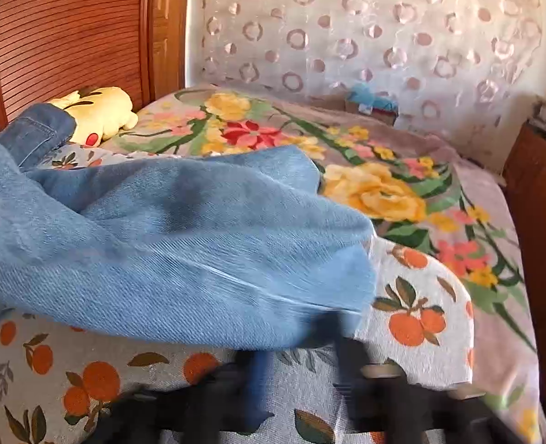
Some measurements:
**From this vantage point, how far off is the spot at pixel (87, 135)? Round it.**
The spot at pixel (87, 135) is at a depth of 64cm.

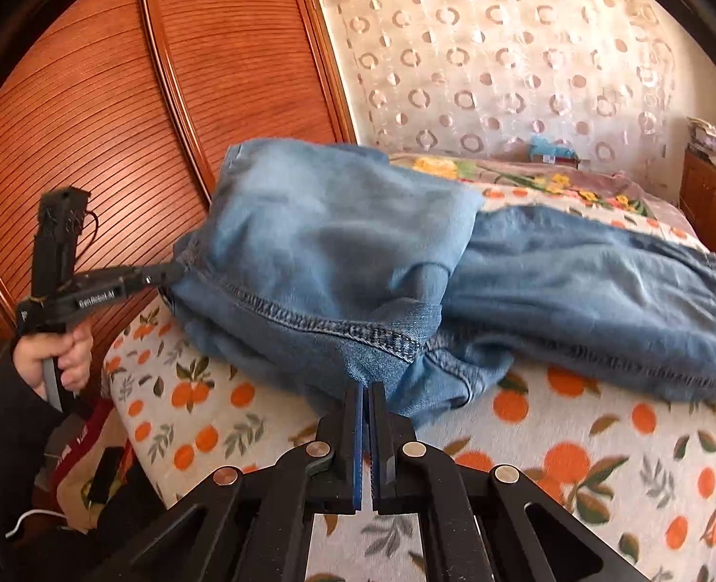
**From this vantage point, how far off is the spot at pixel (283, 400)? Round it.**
The spot at pixel (283, 400) is at a depth of 19cm.

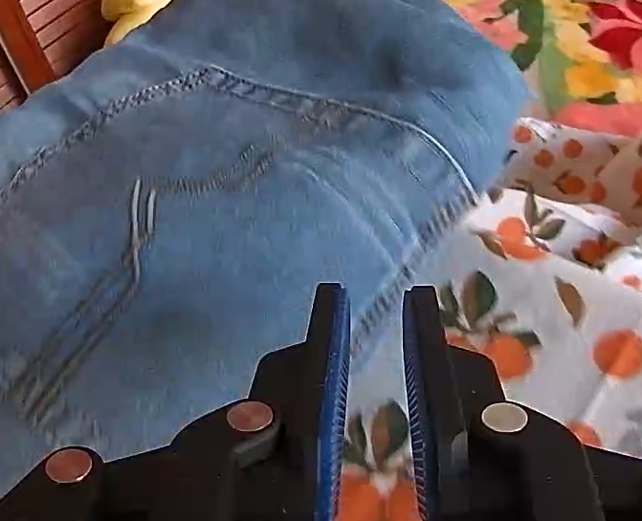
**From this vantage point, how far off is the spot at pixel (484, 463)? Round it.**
The spot at pixel (484, 463) is at a depth of 8cm.

